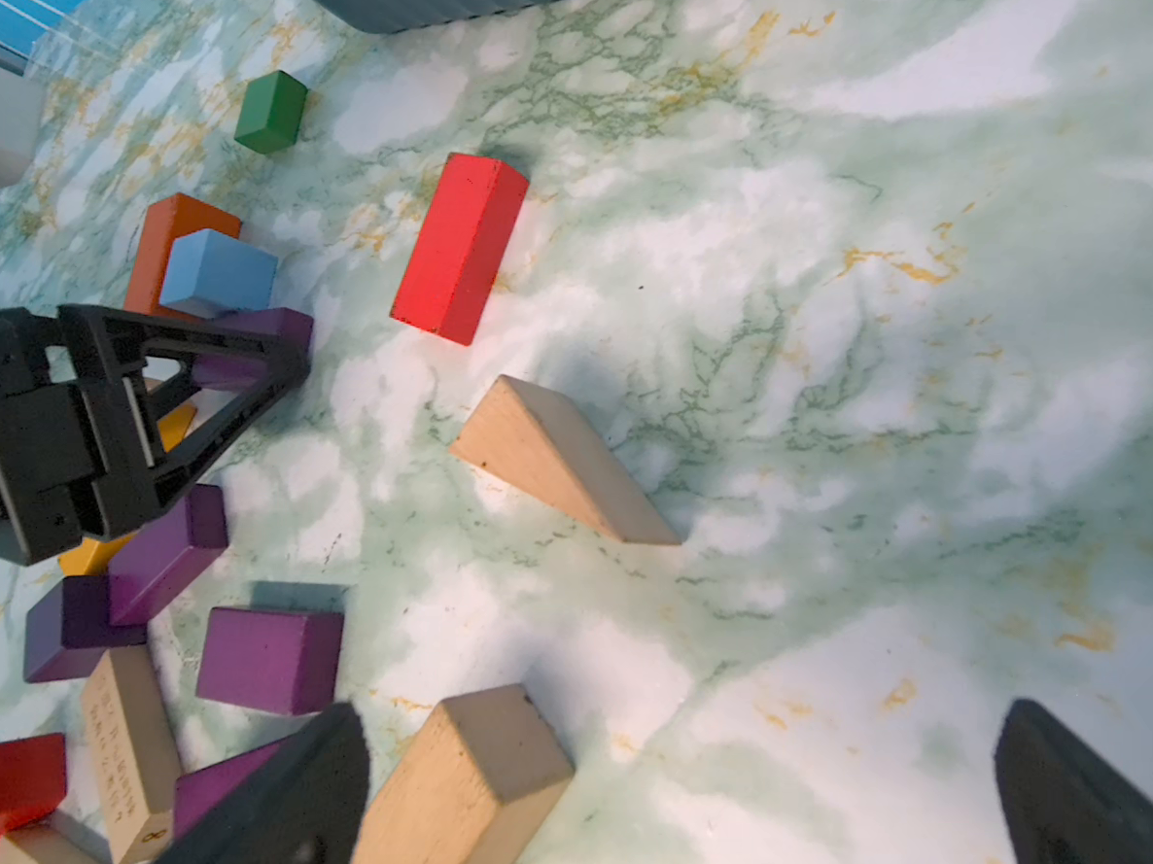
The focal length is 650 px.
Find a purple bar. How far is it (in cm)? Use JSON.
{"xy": [222, 373], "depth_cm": 25.7}
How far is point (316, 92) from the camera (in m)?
0.318
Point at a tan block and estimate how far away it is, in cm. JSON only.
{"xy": [474, 786], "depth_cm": 14.8}
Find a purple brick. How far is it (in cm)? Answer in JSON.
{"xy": [176, 543], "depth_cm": 25.9}
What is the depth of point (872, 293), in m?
0.164
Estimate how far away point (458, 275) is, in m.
0.216
